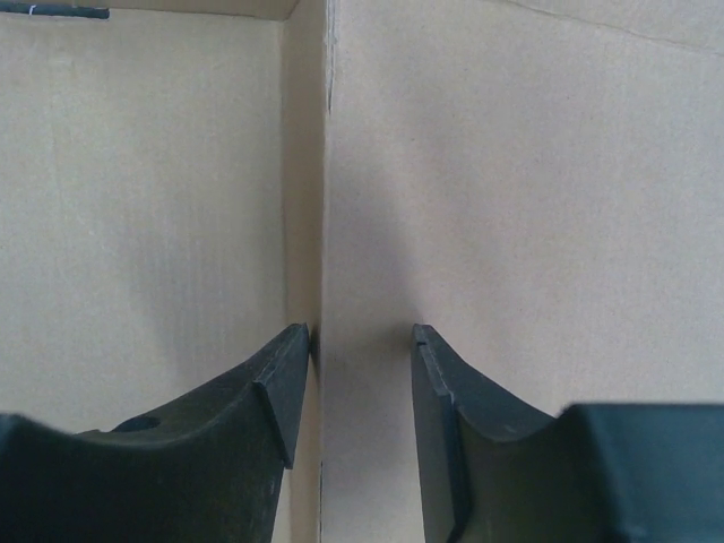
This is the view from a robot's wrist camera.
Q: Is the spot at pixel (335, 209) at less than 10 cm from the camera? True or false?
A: false
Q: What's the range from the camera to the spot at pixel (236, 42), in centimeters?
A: 18.0
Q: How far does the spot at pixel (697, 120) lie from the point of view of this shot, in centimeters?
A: 17.4
